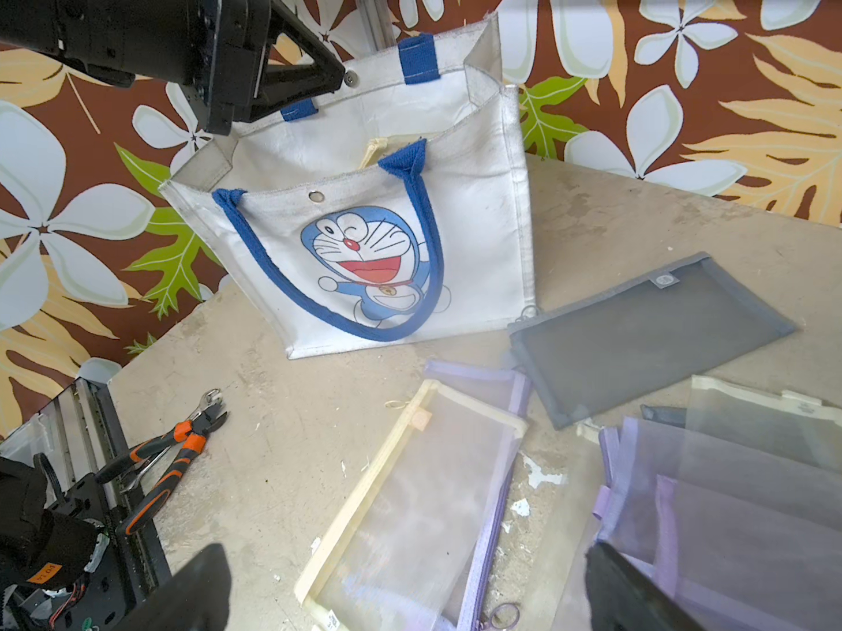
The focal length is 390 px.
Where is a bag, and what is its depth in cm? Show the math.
Pixel: (374, 255)
Edge pixels: (206, 244), (525, 165)
Size in the image = sqrt((525 - 206)**2 + (244 - 165)**2) = 329 px
Actual size ~ 30.1 cm
Distance = focal length * actual size / size in the image = 390 * 30.1 / 329 = 35.7 cm
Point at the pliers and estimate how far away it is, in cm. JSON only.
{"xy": [208, 416], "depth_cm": 48.8}
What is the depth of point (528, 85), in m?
0.57
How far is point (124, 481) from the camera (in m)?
0.47
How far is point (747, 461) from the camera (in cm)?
27.8
